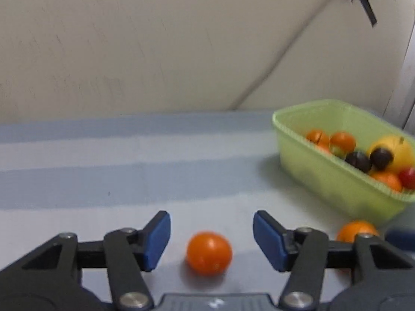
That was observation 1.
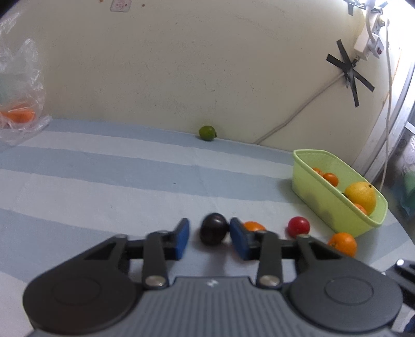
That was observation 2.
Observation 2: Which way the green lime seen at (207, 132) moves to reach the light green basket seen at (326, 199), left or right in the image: right.
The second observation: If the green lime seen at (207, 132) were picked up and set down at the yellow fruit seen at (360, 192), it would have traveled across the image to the right.
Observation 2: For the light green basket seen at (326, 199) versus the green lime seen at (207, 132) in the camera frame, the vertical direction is down.
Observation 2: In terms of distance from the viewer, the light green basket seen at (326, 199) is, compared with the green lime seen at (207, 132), closer.
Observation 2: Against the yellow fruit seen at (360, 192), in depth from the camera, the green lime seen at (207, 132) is farther.
